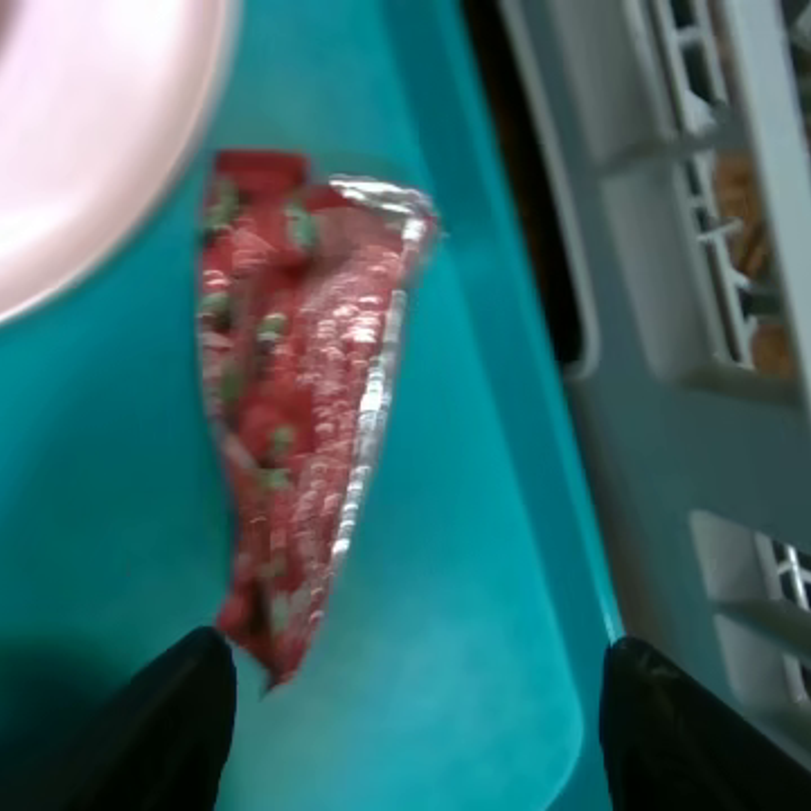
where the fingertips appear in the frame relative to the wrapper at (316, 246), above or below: below
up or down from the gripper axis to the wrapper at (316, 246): up
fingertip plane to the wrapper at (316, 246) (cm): 10.4
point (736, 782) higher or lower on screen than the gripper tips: lower
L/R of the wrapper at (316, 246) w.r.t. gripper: left
